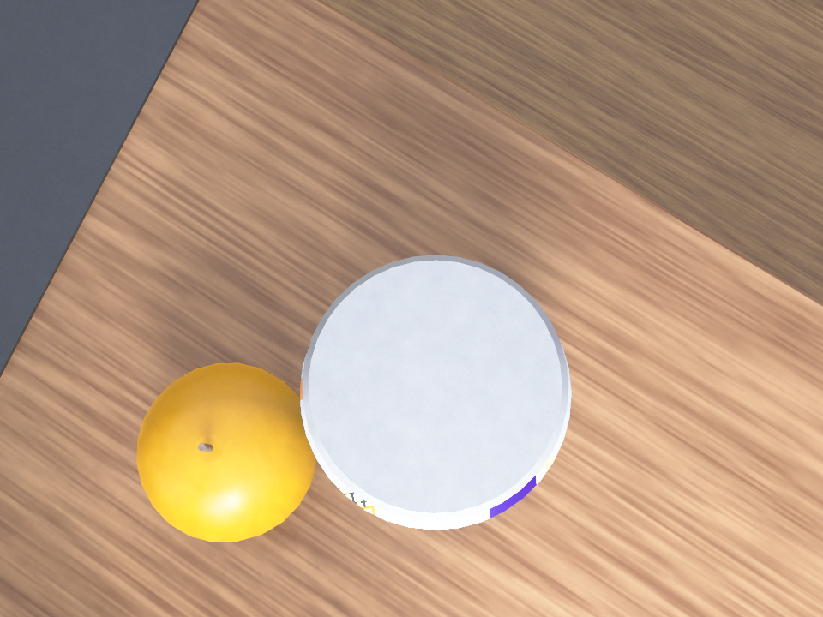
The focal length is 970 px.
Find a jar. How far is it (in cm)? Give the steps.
Position in the image: (435, 392)
Edge pixels: (313, 451), (556, 334)
Apparent size = √((556 - 313)² + (451 - 334)²) = 270 px
True size ≈ 7.3 cm
Distance from the camera = focal length × true size / apparent size = 970 × 7.3 / 270 = 26.2 cm
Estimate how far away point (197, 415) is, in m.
0.317
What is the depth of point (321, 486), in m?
0.367
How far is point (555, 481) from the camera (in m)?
0.365
